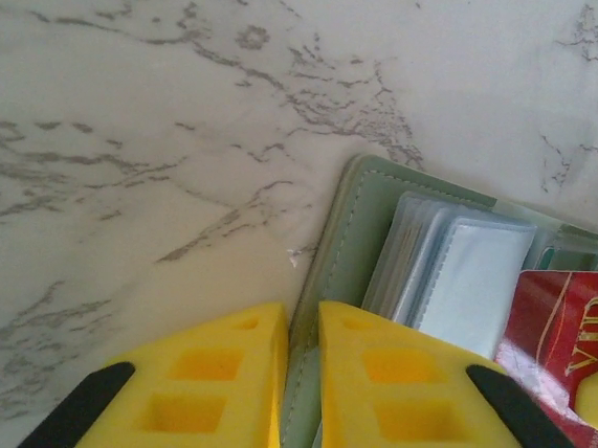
**Question:** Report the horizontal and vertical correction that brings the gripper in line with the red card at column 565, row 328. [metres] Roughly is fine.
**Answer:** 0.08 metres right, 0.03 metres down.

**Question:** distance camera the red card at column 565, row 328
[metres] Roughly is fine.
**Answer:** 0.13 metres.

